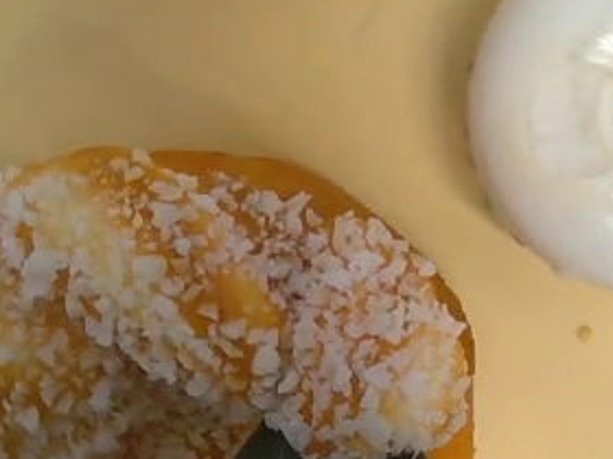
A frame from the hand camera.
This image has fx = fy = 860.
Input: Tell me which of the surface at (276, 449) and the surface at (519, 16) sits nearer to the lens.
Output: The surface at (276, 449).
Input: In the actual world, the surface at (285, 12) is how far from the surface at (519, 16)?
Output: About 5.1 centimeters.
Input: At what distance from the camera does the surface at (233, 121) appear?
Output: About 18.7 centimeters.
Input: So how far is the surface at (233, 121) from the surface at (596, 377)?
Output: About 10.0 centimeters.
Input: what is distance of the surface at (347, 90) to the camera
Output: About 18.4 centimeters.
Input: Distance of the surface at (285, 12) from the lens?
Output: About 18.2 centimeters.
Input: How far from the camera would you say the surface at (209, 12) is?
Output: About 18.3 centimeters.
